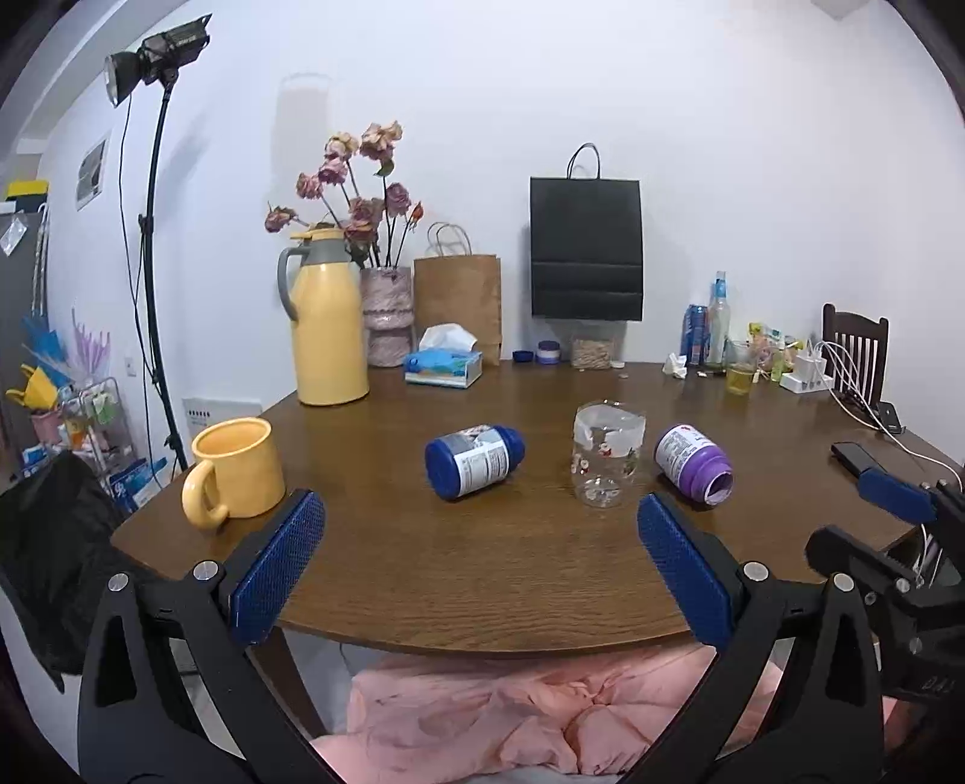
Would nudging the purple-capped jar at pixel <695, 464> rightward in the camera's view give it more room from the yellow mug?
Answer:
yes
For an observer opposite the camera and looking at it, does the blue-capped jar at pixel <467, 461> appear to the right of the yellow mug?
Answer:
no
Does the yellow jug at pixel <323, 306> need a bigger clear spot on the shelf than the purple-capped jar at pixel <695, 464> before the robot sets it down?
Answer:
yes
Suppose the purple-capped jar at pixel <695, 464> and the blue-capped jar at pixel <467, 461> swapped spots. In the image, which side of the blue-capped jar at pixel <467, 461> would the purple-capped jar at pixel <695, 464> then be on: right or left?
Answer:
left
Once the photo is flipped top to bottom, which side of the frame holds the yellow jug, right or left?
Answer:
left
